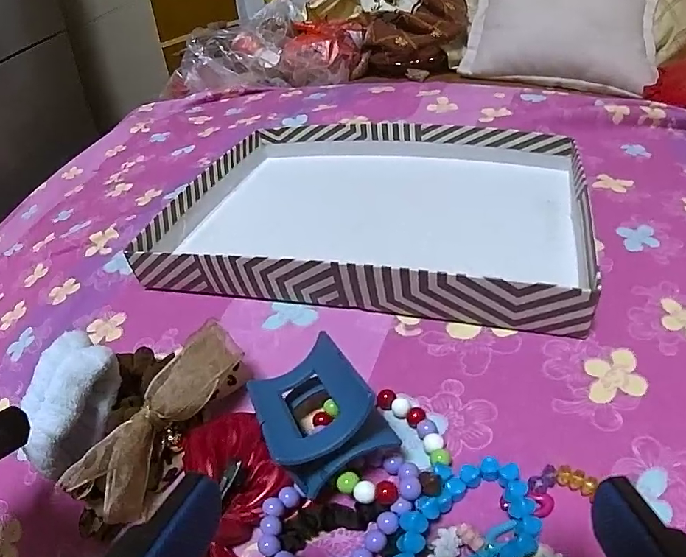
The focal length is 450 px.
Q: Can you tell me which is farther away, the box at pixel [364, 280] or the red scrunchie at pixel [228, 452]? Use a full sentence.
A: As for the box at pixel [364, 280] and the red scrunchie at pixel [228, 452], the farther away is the box.
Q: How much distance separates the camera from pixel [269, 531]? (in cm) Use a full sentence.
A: Measured from the camera, pixel [269, 531] is 16.0 centimetres away.
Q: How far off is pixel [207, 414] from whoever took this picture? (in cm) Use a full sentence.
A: In camera coordinates, pixel [207, 414] has a depth of 22.1 centimetres.
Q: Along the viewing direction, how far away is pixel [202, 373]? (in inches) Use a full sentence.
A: The depth of pixel [202, 373] is 8.3 inches.
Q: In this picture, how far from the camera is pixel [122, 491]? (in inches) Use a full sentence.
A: The camera is separated from pixel [122, 491] by 6.9 inches.
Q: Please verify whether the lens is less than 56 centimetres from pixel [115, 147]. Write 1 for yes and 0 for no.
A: 0
